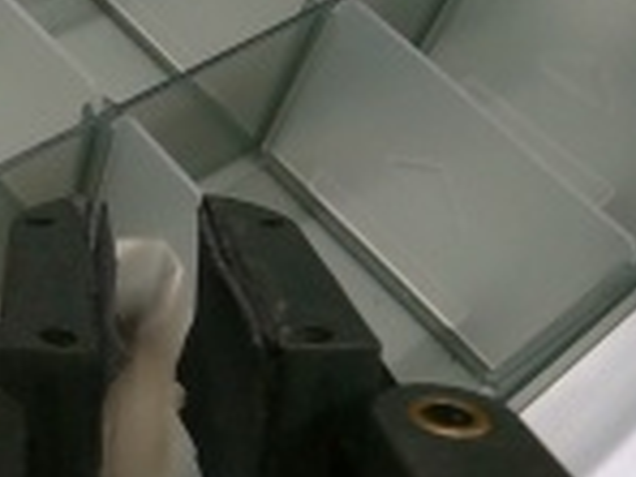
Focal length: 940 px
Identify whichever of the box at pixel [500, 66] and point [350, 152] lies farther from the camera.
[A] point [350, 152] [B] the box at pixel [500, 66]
B
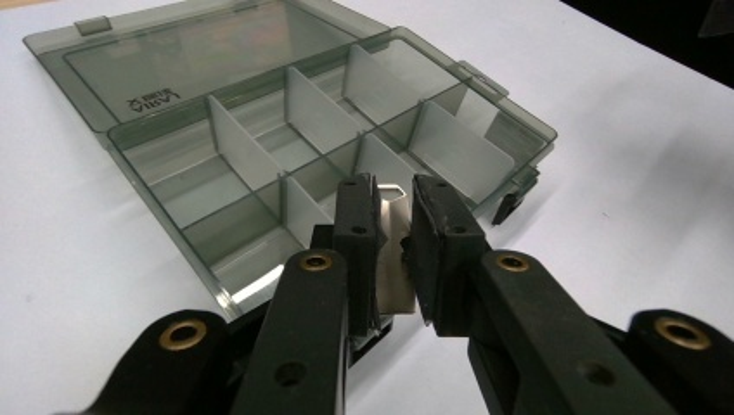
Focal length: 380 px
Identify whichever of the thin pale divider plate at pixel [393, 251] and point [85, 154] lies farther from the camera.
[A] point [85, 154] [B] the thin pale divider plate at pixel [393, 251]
A
